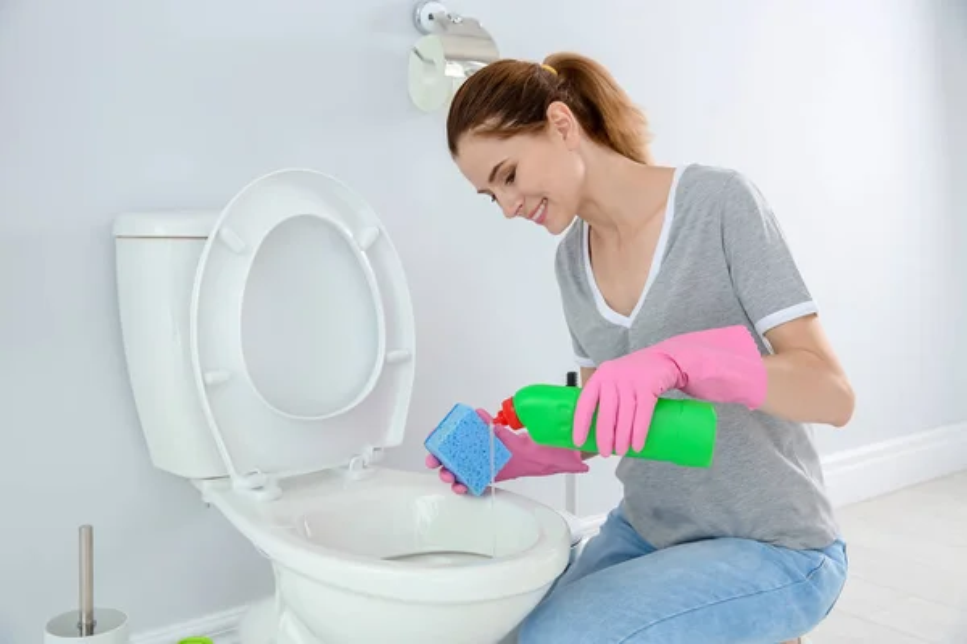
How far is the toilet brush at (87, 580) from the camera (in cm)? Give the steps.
Edge pixels: (86, 524), (86, 636)
True size across the view ≈ 14.0 cm
Size in pixels = 636 - 524 = 112 px
Focal length ≈ 1000 px
Distance = focal length · true size / size in pixels = 1000 · 14.0 / 112 = 125.0 cm
